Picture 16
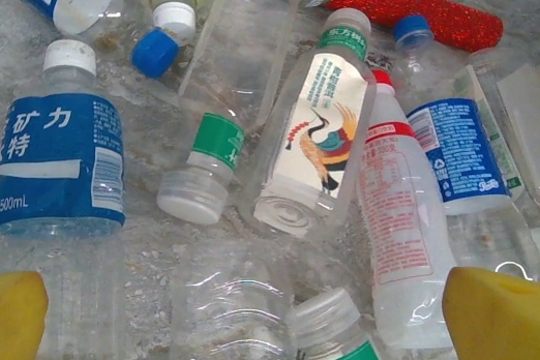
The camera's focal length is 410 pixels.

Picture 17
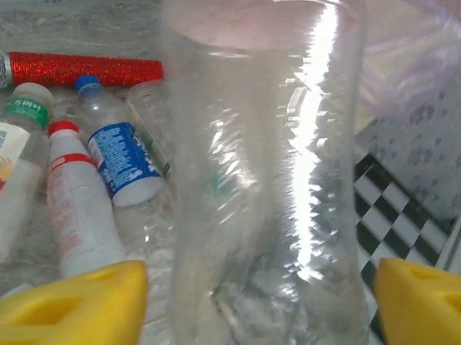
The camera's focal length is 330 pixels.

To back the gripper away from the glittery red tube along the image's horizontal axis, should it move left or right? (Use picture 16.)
left
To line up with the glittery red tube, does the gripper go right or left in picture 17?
left
